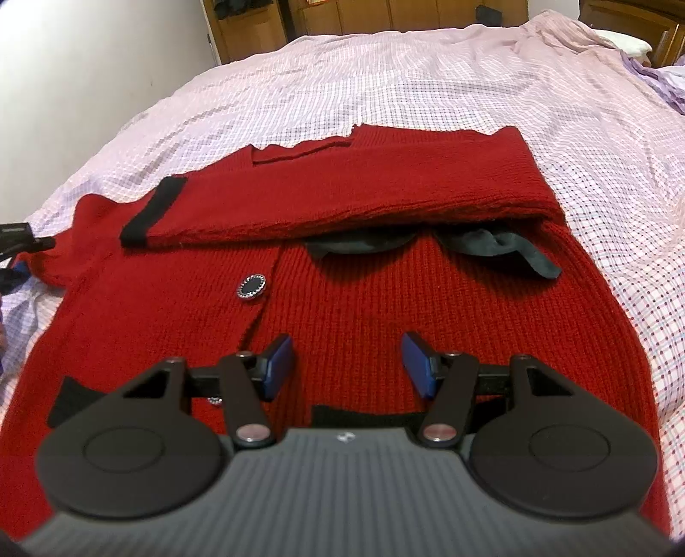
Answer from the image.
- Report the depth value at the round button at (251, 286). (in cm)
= 20.0
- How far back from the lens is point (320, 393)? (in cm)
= 14.8
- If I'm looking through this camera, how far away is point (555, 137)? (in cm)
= 28.8
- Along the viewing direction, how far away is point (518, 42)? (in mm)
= 805
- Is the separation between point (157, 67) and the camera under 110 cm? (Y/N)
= N
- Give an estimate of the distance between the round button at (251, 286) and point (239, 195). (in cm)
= 14.0
